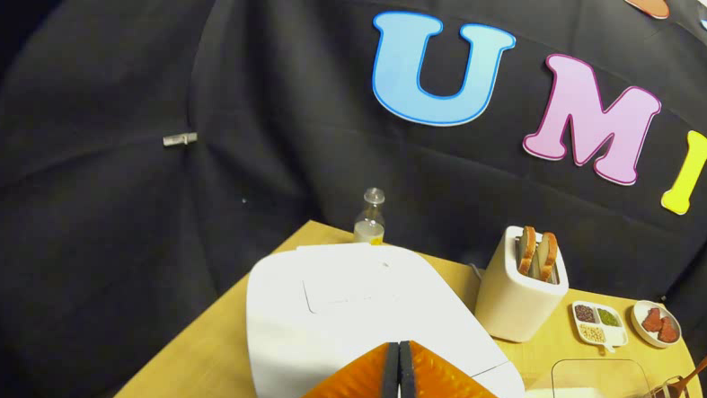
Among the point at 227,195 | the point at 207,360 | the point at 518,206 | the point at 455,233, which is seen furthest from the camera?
the point at 227,195

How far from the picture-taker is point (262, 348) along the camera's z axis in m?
0.220

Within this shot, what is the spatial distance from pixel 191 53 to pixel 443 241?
35.71 inches

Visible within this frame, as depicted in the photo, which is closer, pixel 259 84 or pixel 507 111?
pixel 507 111

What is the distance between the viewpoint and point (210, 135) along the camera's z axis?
0.727 m

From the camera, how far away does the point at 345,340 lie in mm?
228

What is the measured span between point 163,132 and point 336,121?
1.557ft

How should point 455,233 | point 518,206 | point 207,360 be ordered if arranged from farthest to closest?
point 455,233 > point 518,206 > point 207,360

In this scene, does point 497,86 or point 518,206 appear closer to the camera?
point 497,86

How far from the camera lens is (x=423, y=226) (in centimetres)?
71.0

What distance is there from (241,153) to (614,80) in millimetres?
984

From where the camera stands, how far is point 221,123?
716mm

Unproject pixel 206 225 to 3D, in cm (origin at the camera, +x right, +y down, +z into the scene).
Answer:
(-46.0, 8.3, 80.5)

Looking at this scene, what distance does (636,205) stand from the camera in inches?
18.92

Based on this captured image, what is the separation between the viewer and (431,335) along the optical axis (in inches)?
9.06

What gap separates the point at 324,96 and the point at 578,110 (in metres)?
0.603

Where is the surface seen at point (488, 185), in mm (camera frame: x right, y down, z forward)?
(317, -40, 627)

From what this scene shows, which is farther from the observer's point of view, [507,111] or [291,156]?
[291,156]

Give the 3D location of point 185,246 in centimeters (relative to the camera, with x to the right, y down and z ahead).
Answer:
(-53.6, 15.8, 78.4)

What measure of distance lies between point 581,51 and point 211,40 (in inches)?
36.82

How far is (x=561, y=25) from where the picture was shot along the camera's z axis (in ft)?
1.339

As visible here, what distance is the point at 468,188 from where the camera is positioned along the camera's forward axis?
25.36 inches

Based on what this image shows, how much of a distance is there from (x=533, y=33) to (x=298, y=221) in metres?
0.814
